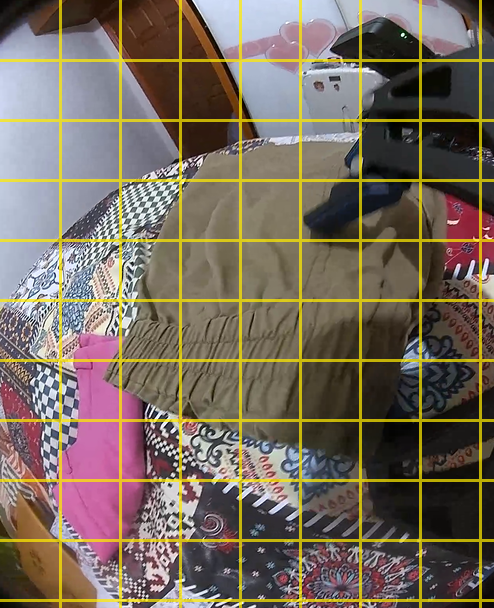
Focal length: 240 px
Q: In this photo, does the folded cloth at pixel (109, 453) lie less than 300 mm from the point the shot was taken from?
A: Yep
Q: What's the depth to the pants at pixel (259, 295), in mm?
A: It's about 124 mm away.
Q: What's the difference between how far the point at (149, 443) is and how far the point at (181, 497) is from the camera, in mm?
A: Estimated 33 mm.
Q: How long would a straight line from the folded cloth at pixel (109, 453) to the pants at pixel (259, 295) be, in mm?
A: Looks like 207 mm.
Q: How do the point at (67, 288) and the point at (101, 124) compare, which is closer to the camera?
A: It's the point at (67, 288).
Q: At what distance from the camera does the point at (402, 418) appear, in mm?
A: Looks like 88 mm.
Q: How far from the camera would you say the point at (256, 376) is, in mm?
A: I'd estimate 97 mm.
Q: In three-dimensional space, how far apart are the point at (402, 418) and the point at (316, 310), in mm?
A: roughly 69 mm
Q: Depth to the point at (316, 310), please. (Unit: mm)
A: Its depth is about 99 mm.
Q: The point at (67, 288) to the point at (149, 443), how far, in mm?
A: roughly 368 mm
